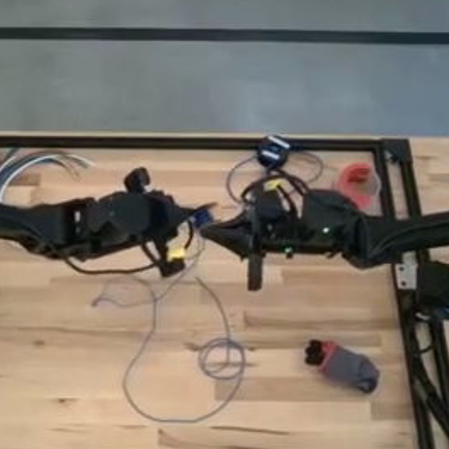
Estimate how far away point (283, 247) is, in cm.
83.8
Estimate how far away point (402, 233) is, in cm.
78.2
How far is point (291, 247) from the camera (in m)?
0.84
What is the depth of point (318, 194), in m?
0.77
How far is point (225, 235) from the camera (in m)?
0.85
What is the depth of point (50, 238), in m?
0.76
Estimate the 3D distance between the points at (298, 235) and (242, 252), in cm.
9.0
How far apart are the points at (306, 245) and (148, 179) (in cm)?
27.1
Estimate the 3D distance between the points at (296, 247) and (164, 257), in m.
0.21
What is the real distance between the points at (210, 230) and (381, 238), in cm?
25.8
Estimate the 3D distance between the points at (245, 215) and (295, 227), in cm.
8.1
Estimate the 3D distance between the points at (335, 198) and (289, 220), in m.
0.09
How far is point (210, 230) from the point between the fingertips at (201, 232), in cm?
1.6
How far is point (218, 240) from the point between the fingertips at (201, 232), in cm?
3.1
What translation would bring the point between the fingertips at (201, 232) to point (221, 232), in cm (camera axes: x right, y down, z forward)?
3.2, 0.0, -1.7
